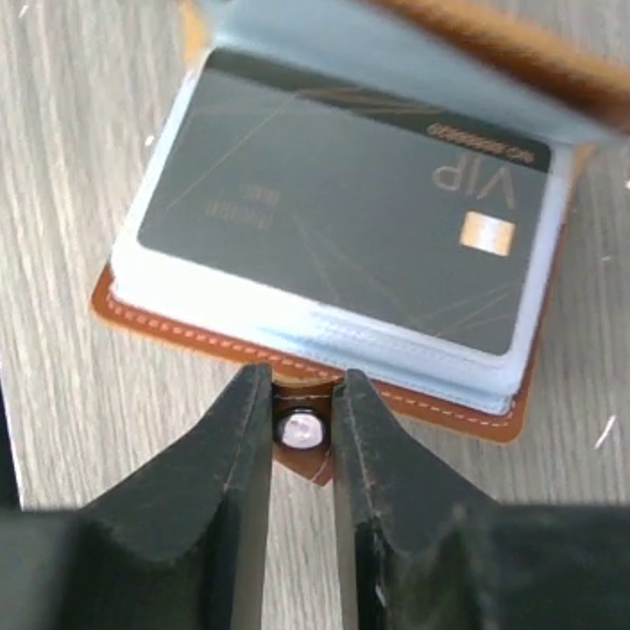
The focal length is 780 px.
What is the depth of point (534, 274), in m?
0.167
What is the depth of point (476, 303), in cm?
16.6
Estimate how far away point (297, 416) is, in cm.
13.5
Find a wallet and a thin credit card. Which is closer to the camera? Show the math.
Wallet: at (332, 9), depth ≈ 14.0 cm
Thin credit card: at (348, 194), depth ≈ 16.9 cm
Depths: 14.0 < 16.9
Answer: wallet
